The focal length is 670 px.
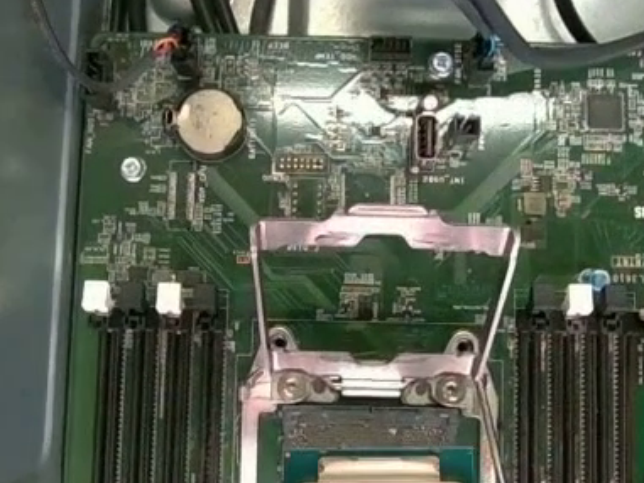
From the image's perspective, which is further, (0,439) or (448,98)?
(448,98)

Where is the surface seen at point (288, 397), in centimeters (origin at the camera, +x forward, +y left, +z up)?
(19.3, 1.0, -4.5)

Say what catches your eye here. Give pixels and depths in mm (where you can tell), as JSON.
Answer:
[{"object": "cpu cover", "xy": [379, 230]}, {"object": "green mobo", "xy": [313, 135], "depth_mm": 209}]

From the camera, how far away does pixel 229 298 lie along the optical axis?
203 millimetres

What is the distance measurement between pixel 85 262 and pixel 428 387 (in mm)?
109

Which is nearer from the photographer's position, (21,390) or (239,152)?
(21,390)

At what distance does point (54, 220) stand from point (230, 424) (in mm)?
78

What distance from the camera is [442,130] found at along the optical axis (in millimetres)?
208

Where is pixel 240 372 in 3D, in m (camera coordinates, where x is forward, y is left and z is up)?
(0.199, 0.024, -0.039)

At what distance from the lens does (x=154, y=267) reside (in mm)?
205

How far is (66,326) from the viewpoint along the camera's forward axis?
0.200 m

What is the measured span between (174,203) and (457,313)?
0.302 ft

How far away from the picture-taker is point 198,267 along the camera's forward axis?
0.204 meters

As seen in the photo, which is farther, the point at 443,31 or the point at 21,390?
the point at 443,31

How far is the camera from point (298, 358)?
197 mm

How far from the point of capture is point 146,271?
8.05 inches

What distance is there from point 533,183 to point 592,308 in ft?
0.144

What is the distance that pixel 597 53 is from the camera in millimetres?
201
